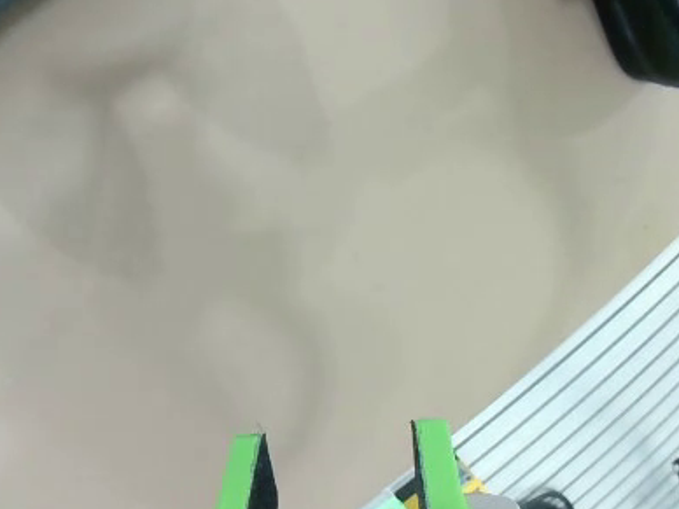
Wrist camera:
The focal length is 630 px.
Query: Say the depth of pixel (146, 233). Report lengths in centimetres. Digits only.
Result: 34.7
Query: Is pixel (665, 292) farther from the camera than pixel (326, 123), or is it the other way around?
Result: pixel (665, 292)
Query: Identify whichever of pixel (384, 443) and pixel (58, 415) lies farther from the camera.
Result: pixel (384, 443)
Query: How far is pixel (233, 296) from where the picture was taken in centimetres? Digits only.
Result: 36.9
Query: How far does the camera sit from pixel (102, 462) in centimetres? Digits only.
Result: 36.5
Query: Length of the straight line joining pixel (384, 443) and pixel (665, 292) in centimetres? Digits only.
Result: 41.3
